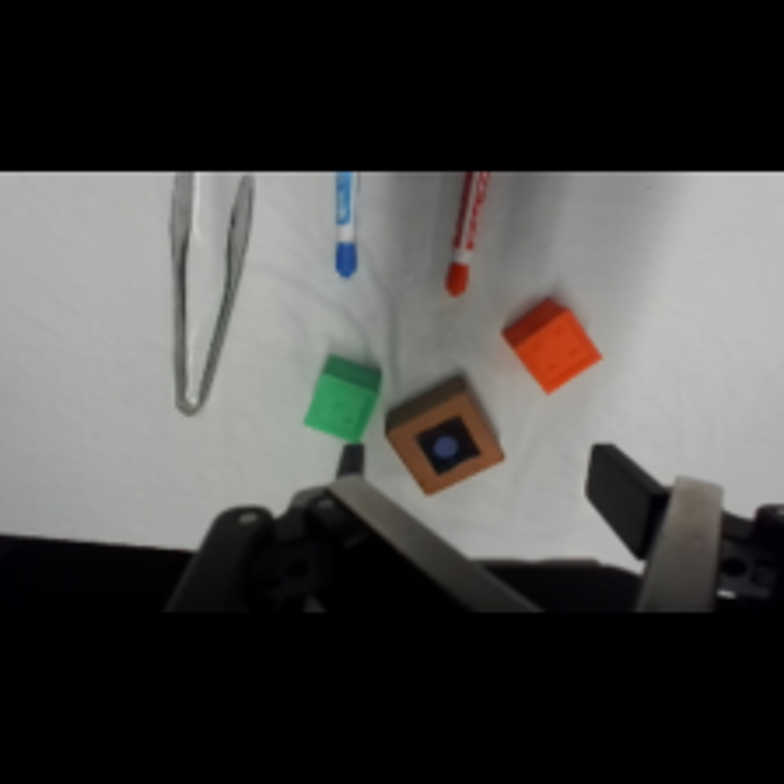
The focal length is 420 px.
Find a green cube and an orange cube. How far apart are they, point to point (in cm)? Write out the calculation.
Green cube: at (344, 397), depth: about 40.5 cm
Orange cube: at (551, 344), depth: about 37.0 cm
Offset in the image plane: about 19.0 cm
Depth offset = 40.5 - 37.0 = 3.5 cm
Straight-line distance = sqrt(offset in the image plane^2 + depth offset^2) = sqrt(19.0^2 + 3.5^2) = 19.3 cm
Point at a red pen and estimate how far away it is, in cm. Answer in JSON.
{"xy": [463, 236], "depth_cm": 36.4}
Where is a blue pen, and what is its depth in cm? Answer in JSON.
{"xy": [344, 229], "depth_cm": 36.8}
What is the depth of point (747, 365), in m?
0.422
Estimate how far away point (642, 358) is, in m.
0.422
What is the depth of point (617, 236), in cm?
37.9
